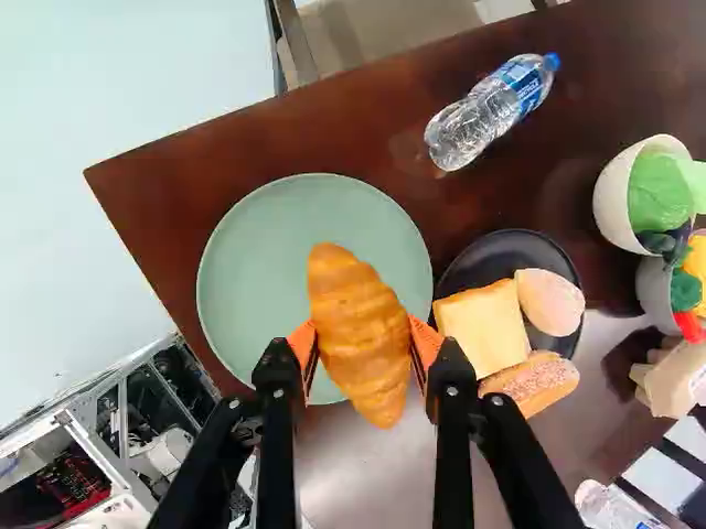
- Measure the width of the croissant at x=360, y=332 from the image. Report lengths in cm.
= 5.9
- From the camera's point of view, which is nearer: the green plate at x=259, y=248 or the bread slice at x=483, y=330?
= green plate
- More than 20 centimeters wide: is that true of the round bun at x=551, y=301?
= no
- how big is the croissant at x=360, y=332 lengthwise
Report lengths in cm.
= 12.7
- I'd like the distance from the camera to the round bun at x=551, y=301. Report lengths in cm.
= 33.4
- How far away from the viewer does the long bun at x=532, y=380 sit, in cm?
= 32.9
